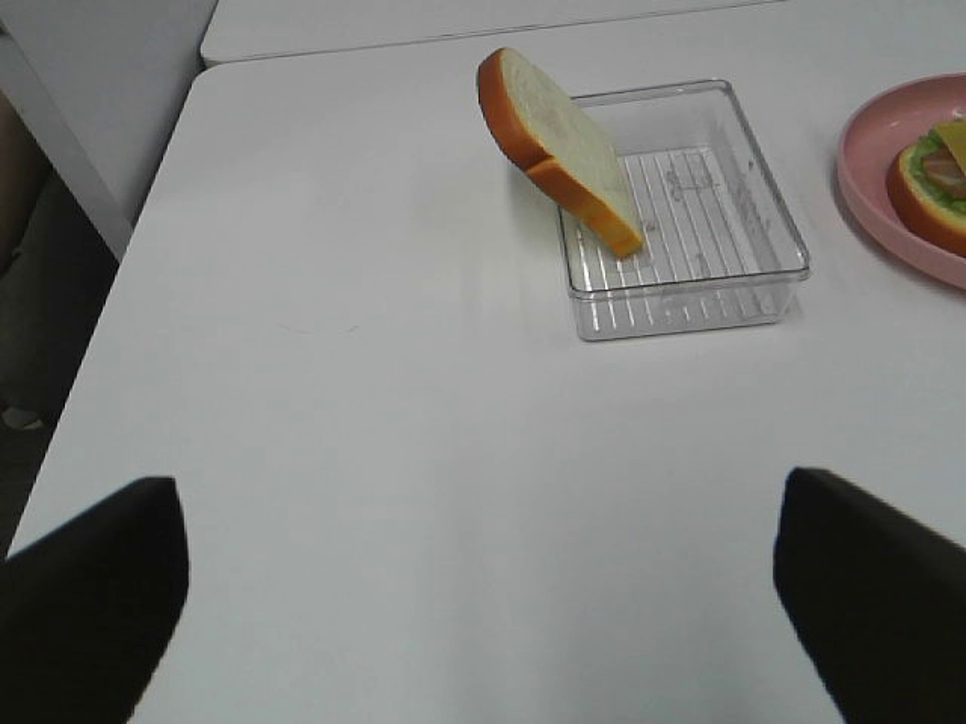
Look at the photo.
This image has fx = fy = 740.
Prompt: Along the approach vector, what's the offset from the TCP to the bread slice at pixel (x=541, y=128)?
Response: ~344 millimeters

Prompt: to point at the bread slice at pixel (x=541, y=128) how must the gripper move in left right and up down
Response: right by 40 millimeters, then up by 27 millimeters

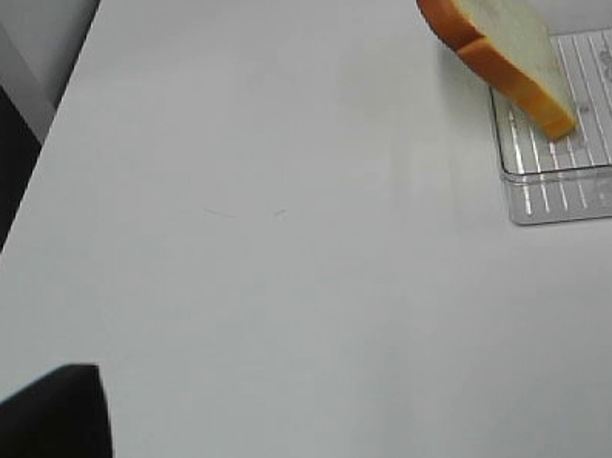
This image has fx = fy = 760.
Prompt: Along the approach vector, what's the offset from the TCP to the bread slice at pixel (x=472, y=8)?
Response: ~344 millimeters

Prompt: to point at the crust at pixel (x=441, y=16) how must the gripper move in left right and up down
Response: right by 22 millimeters, then up by 25 millimeters

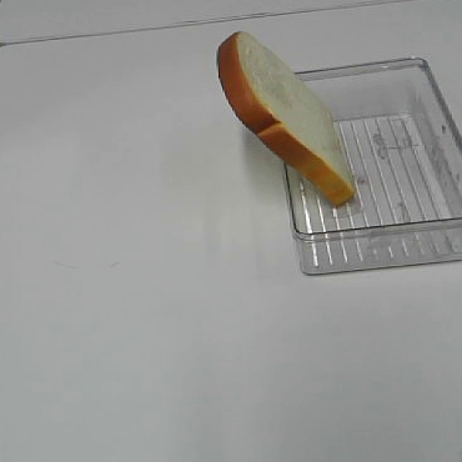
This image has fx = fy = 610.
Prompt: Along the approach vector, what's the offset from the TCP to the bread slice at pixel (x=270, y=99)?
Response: ~344 millimeters

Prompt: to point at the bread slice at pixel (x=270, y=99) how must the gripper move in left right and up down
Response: right by 40 millimeters, then up by 27 millimeters

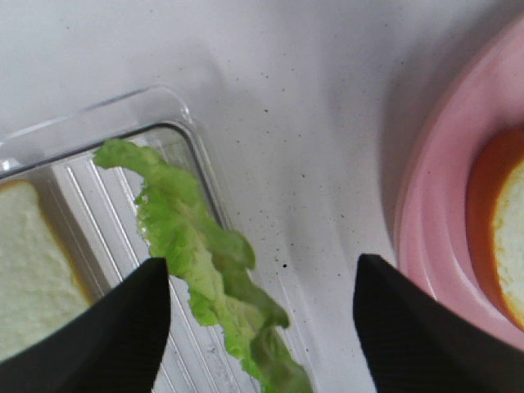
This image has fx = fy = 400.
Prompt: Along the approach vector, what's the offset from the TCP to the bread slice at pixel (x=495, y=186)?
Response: ~44 millimeters

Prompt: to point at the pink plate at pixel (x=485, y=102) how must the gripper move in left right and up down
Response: right by 90 millimeters, then up by 43 millimeters

